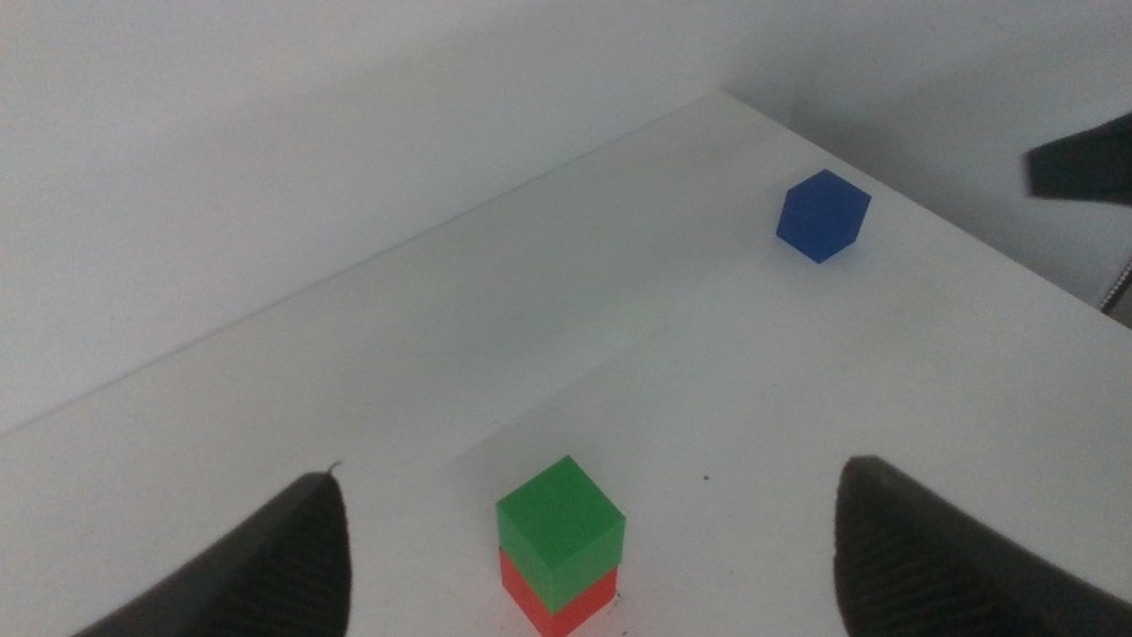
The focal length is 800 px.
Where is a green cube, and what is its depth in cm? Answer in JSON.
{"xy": [559, 519], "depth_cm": 43.0}
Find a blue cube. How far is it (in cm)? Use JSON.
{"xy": [826, 202], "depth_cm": 66.7}
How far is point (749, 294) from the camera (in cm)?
67.6
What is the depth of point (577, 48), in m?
0.74
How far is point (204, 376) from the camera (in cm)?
63.8
